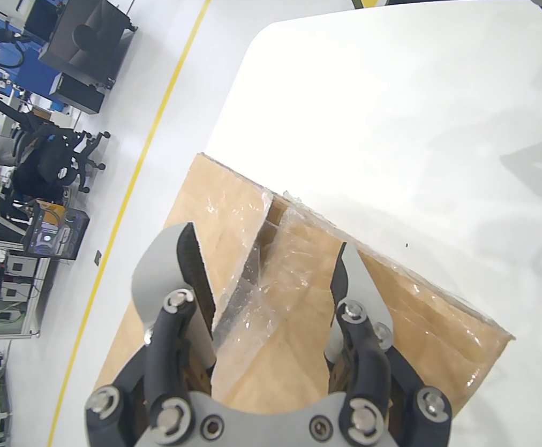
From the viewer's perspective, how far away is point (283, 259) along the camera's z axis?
15.5 cm

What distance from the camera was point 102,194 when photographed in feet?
7.730

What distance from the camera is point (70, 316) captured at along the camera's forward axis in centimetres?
222.5

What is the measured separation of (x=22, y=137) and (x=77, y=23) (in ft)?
4.320

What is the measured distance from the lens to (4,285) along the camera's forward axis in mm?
2382

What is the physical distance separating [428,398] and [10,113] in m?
3.251

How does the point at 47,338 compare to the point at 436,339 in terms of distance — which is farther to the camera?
the point at 47,338

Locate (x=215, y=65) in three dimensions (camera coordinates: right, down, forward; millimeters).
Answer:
(-372, -1048, 1754)

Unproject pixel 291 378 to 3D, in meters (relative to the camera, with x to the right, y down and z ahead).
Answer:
(0.012, 0.086, 0.133)

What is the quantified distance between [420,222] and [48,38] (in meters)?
3.892

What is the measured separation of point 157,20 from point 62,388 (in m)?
3.679

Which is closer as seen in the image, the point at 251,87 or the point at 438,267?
the point at 438,267

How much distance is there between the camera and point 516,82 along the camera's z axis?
9.53 inches

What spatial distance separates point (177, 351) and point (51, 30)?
12.901 ft

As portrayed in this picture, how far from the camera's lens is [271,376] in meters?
0.140

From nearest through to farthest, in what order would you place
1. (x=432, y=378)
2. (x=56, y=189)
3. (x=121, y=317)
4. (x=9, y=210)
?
(x=432, y=378) → (x=121, y=317) → (x=9, y=210) → (x=56, y=189)

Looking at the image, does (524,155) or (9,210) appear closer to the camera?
(524,155)

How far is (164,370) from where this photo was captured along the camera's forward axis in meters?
0.066

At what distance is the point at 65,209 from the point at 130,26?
7.067ft

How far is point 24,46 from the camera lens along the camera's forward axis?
2.807 meters

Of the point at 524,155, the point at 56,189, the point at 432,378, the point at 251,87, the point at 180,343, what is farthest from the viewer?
the point at 56,189

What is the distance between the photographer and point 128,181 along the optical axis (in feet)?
6.896

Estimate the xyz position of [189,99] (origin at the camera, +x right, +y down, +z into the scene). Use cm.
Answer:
(-56.8, -86.4, 183.6)
